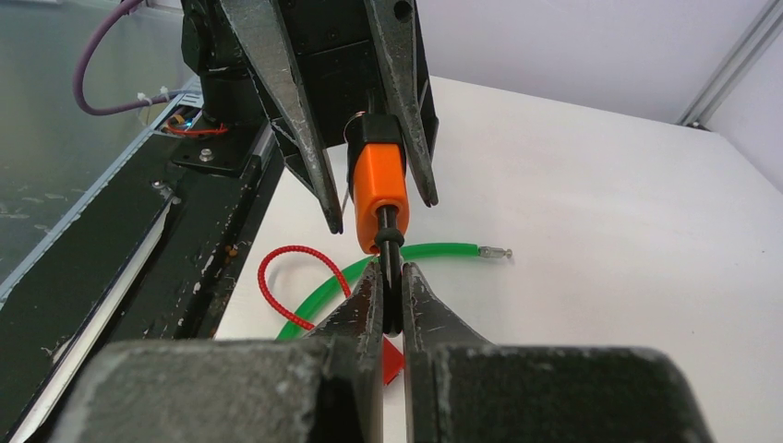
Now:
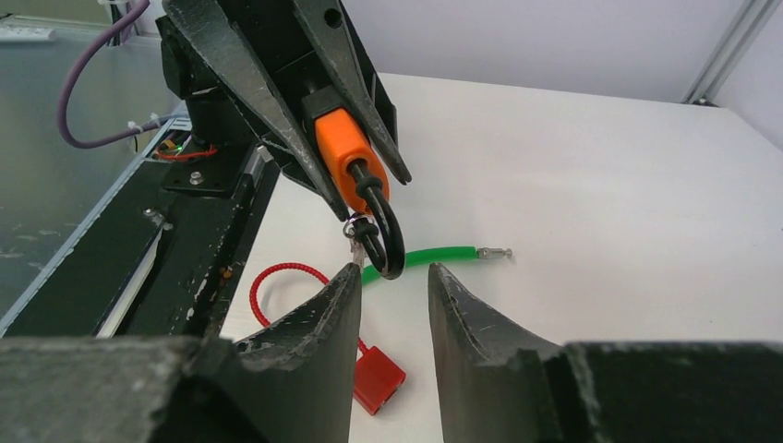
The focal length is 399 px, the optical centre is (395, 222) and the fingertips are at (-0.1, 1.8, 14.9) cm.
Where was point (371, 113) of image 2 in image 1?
[415, 123]
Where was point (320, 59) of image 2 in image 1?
[376, 50]
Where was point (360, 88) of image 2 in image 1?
[411, 92]
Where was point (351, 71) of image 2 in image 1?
[407, 72]
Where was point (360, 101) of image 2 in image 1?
[408, 106]
